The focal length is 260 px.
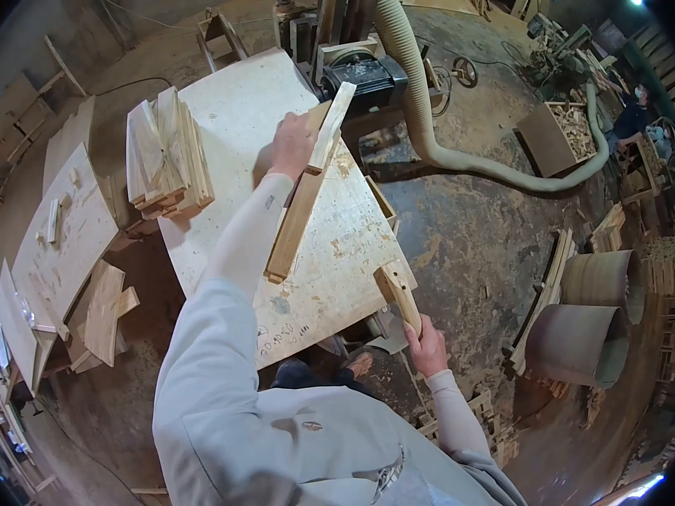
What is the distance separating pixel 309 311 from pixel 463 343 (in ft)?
4.813

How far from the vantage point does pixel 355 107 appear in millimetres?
1088

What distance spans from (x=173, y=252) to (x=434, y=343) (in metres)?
0.643

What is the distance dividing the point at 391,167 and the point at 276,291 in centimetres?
132.2

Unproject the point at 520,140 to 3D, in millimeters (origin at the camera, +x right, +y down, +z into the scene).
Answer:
(1669, -1022, 1769)

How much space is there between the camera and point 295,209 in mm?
554

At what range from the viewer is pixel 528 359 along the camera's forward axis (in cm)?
149.5

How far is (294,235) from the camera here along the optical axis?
550 mm

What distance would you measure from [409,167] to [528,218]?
116.4cm

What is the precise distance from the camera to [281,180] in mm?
456

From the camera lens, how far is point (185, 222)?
54.5cm

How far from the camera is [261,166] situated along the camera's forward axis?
1.887 ft

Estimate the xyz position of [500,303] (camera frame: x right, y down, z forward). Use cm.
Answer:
(121.4, 36.7, 163.0)

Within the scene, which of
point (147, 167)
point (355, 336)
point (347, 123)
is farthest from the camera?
point (347, 123)

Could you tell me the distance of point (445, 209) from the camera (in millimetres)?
1624

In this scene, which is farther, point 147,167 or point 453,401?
point 453,401

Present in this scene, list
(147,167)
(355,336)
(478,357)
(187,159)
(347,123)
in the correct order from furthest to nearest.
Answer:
(478,357), (347,123), (355,336), (187,159), (147,167)

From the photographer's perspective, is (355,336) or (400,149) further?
(400,149)

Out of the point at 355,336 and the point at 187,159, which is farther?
the point at 355,336

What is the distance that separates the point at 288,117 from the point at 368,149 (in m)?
1.219

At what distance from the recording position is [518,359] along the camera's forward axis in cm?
148.0

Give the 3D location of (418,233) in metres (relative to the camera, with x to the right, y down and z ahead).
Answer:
(0.510, -0.126, 1.582)

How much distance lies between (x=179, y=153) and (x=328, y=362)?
139.0 centimetres
